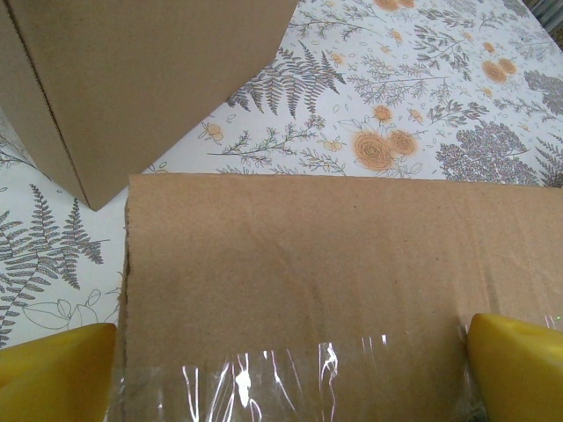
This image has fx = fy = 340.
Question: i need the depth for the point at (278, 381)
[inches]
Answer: 3.1

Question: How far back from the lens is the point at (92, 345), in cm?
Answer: 8.2

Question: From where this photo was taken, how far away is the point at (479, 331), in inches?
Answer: 3.4

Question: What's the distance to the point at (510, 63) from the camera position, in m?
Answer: 0.501

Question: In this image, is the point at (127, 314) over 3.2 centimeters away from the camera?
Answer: Yes.

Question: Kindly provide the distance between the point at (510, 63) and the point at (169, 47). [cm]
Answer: 52.9

